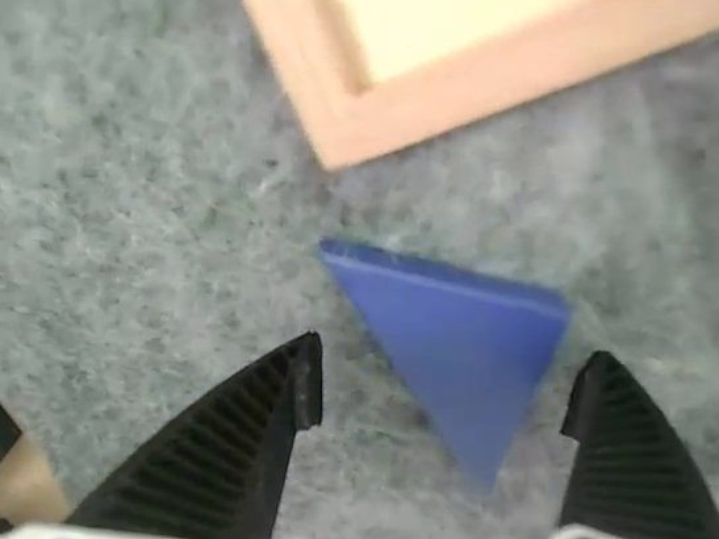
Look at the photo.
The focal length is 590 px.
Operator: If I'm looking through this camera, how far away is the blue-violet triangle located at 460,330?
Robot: Approx. 114 millimetres.
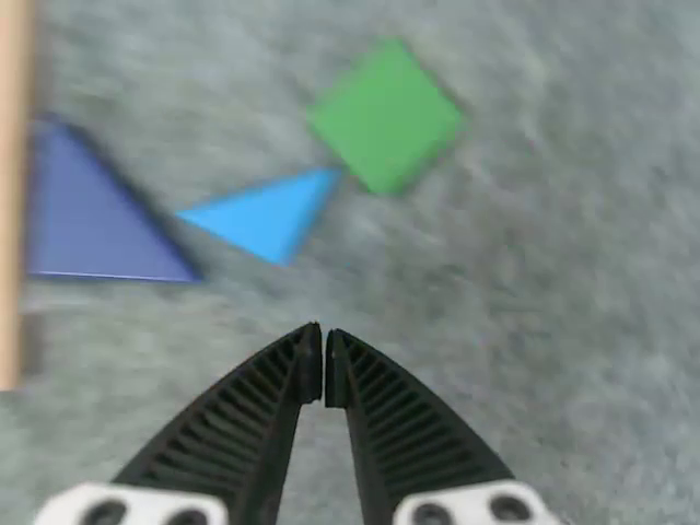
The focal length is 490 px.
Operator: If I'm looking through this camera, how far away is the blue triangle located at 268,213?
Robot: Approx. 149 millimetres.
